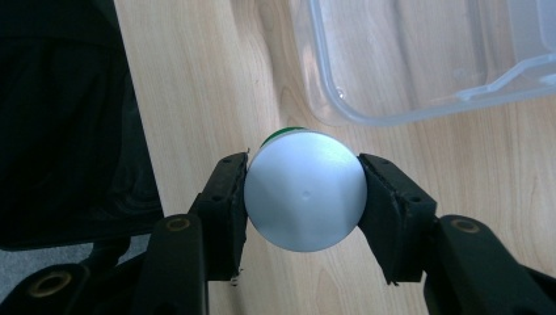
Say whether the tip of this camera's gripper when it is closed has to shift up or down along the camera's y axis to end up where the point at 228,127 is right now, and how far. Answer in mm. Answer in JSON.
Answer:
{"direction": "up", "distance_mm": 36}

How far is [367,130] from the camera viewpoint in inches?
10.51

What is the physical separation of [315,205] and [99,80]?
31.9 cm

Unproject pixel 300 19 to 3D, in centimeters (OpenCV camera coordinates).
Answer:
(2.2, -12.7, 25.8)

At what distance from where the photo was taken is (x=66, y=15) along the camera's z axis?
28.6 centimetres

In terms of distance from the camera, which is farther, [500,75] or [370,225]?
[500,75]

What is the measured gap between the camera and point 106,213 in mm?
395

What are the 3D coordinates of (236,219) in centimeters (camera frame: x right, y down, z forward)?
(-1.1, 1.7, 8.0)

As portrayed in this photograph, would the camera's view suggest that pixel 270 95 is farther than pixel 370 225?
Yes

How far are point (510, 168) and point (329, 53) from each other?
20.9 centimetres

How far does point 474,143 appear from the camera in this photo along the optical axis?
272 mm

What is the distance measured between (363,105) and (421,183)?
93 mm

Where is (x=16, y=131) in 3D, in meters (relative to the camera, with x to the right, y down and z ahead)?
(-0.259, -0.026, 0.281)

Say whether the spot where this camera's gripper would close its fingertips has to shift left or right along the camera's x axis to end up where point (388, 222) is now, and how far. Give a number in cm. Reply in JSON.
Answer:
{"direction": "right", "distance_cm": 2.2}

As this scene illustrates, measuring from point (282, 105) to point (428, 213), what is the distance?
203 millimetres

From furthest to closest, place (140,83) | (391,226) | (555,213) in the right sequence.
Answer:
(555,213), (140,83), (391,226)

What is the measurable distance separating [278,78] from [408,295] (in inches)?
9.63

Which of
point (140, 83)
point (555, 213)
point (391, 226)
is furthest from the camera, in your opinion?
point (555, 213)

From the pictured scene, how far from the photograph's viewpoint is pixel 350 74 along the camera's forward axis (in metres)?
0.263

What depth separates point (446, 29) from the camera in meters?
0.265

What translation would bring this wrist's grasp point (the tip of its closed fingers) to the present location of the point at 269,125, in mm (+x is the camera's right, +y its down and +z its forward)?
(-16, -39, 150)

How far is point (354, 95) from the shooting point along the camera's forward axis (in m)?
0.264

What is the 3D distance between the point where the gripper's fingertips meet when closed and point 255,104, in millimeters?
162

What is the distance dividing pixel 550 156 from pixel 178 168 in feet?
1.170

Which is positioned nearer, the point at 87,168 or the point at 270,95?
the point at 270,95

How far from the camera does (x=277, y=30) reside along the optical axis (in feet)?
0.847

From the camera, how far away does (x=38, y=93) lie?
0.933 ft
